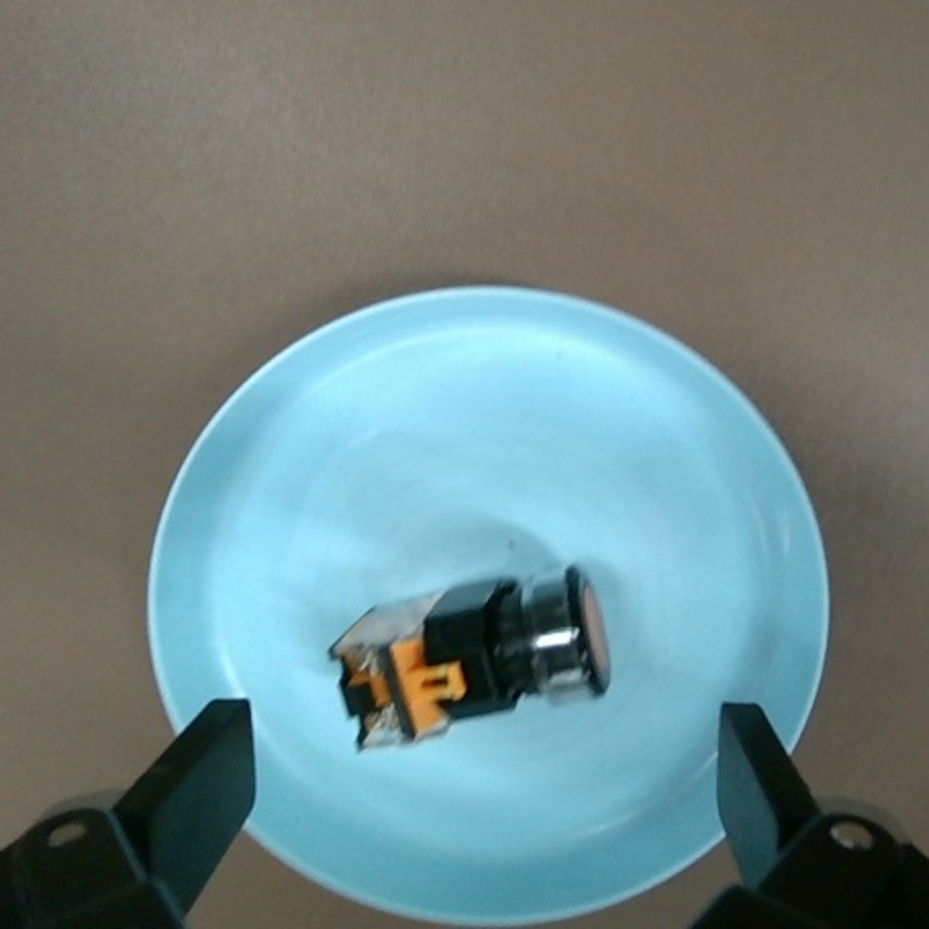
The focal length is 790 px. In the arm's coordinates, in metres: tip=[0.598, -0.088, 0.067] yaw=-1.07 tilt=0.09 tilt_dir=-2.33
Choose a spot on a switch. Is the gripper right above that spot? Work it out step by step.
Switch: at (478, 652)
Spot straight below the gripper: (490, 675)
Gap right in the picture ≈ -0.002 m
Gap up in the picture ≈ 0.007 m
Picture right, in the arm's axes = (cos(yaw), sin(yaw)) = (cos(-1.07), sin(-1.07)) = (0.480, -0.877)
Picture up, in the arm's axes = (-sin(yaw), cos(yaw)) = (0.877, 0.480)
Move = gap right · picture right + gap up · picture up = -0.002 · (0.480, -0.877) + 0.007 · (0.877, 0.480) = (0.005, 0.005) m
Goal = tip + move = (0.598, -0.088) + (0.005, 0.005) = (0.603, -0.083) m
Length of the move = √(0.005² + 0.005²) = 0.007 m
Lined up (within 0.02 m)? 0.007 < 0.02, so yes
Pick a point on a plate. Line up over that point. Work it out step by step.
Plate: at (486, 421)
Spot straight below the gripper: (490, 675)
Gap right in the picture ≈ 0.000 m
Gap up in the picture ≈ 0.059 m
Picture right, in the arm's axes = (cos(yaw), sin(yaw)) = (cos(-1.07), sin(-1.07)) = (0.480, -0.877)
Picture up, in the arm's axes = (-sin(yaw), cos(yaw)) = (0.877, 0.480)
Move = gap right · picture right + gap up · picture up = 0.000 · (0.480, -0.877) + 0.059 · (0.877, 0.480) = (0.052, 0.028) m
Goal = tip + move = (0.598, -0.088) + (0.052, 0.028) = (0.650, -0.060) m
Length of the move = √(0.052² + 0.028²) = 0.059 m
Lined up before the move (within 0.02 m)? 0.059 ≥ 0.02, so no
